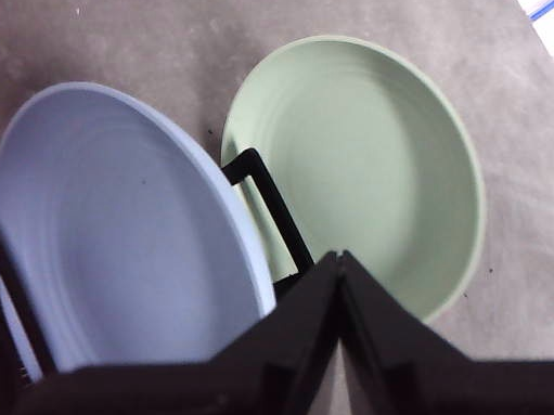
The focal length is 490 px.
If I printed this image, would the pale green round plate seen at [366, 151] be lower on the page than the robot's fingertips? No.
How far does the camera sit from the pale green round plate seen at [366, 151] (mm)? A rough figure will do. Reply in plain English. The photo places the pale green round plate at a depth of 325 millimetres.
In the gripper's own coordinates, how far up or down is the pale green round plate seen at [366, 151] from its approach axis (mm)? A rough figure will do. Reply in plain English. The up/down offset of the pale green round plate seen at [366, 151] from the tool axis, in the gripper's own frame, is 33 millimetres down.
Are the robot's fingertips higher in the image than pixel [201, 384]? Yes.
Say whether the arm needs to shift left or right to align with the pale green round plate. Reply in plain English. From the hand's current position, the pale green round plate is to the right.
